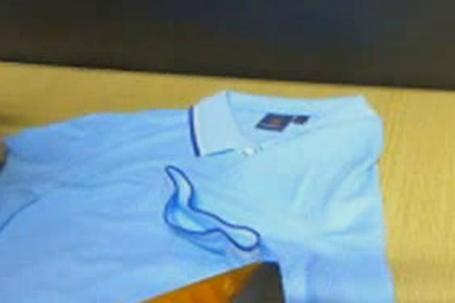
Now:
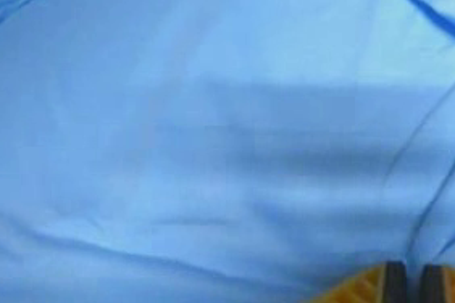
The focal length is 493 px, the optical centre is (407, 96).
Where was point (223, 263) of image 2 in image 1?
out of view
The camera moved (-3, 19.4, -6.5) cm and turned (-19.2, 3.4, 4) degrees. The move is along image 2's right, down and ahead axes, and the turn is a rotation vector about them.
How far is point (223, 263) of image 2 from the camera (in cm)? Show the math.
In image 1: out of view, so can't triangulate
Depth ≈ 15.3 cm
